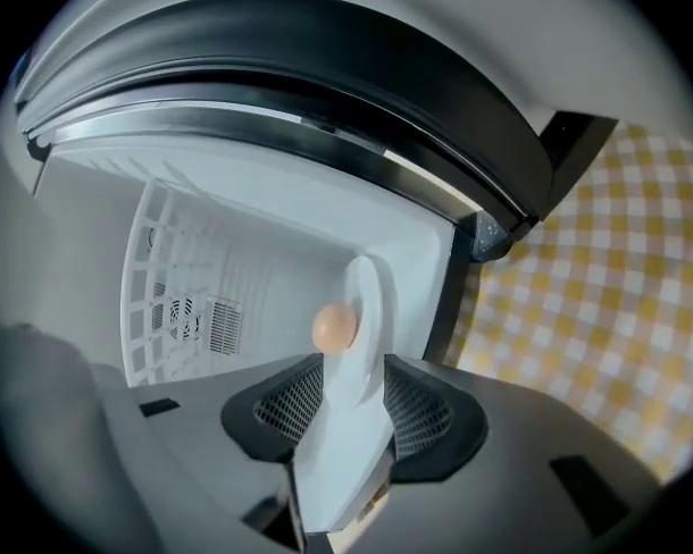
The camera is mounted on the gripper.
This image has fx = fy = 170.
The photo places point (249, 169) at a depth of 0.08m.
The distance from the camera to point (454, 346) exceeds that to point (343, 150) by 0.04m.
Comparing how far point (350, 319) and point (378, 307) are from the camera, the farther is point (350, 319).
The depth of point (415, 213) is 0.09m.
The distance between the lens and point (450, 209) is 0.09m.
